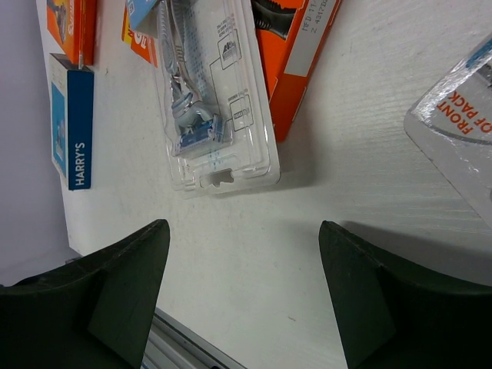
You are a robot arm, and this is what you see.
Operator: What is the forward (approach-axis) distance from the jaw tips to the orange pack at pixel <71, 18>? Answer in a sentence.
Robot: Projected onto the approach axis, the distance from the fingertips to the orange pack at pixel <71, 18> comes to 33.7 centimetres.
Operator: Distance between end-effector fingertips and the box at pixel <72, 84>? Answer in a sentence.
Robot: The Euclidean distance from the gripper fingertips to the box at pixel <72, 84> is 38.1 centimetres.
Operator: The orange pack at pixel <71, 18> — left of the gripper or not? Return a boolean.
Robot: true
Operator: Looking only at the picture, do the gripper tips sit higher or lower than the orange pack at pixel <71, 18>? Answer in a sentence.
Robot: In the picture, the gripper tips appear lower than the orange pack at pixel <71, 18>.
